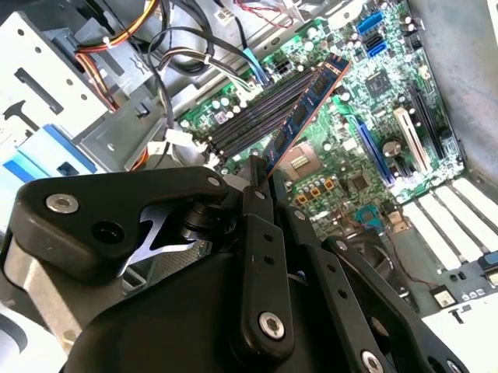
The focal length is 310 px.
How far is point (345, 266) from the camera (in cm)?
10.5
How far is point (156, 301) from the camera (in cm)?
6.5
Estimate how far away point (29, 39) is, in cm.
16.1
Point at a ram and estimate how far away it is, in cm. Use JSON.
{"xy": [307, 105], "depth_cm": 14.2}
